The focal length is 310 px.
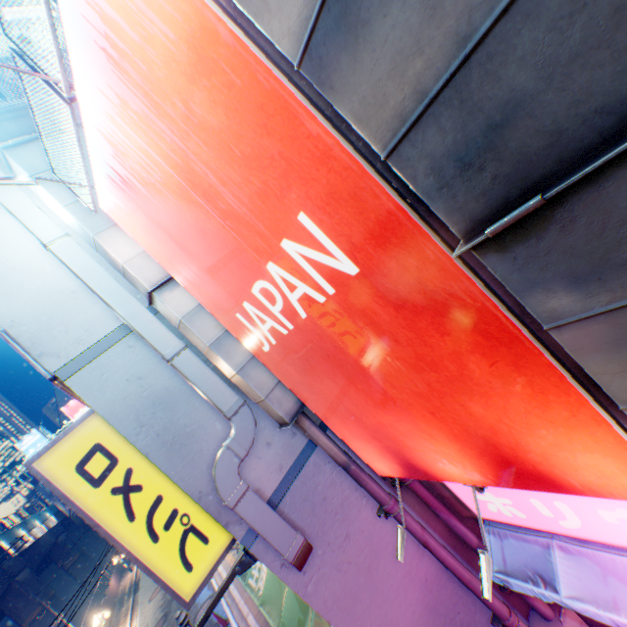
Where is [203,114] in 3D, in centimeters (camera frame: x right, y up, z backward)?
(-70, 127, -200)

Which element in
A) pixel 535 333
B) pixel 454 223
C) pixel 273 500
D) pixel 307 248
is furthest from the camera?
pixel 273 500

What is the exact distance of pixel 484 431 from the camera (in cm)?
238

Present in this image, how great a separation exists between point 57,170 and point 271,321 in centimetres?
337

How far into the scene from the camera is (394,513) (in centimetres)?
445

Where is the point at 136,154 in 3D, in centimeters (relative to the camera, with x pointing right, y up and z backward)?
(-153, 138, -271)

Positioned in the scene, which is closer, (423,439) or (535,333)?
(535,333)

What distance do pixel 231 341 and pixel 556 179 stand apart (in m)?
3.82

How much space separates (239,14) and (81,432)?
4490mm

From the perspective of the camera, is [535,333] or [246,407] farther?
[246,407]

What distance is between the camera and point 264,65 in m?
1.57

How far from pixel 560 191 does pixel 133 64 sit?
8.46 feet

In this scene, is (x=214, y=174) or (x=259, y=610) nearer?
(x=214, y=174)

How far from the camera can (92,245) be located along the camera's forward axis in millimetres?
4215

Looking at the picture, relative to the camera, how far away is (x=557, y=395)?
1801 mm

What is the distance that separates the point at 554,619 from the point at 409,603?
101 inches

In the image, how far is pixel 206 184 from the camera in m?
2.43

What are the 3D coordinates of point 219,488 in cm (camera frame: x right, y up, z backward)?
(-114, -212, -381)

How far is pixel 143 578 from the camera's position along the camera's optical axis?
28125 mm

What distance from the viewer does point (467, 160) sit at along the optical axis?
1.12 m

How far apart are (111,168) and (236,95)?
210 centimetres

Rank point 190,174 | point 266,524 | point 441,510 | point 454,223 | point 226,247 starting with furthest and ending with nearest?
point 441,510, point 266,524, point 226,247, point 190,174, point 454,223

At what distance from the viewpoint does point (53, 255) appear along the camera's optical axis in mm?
4102
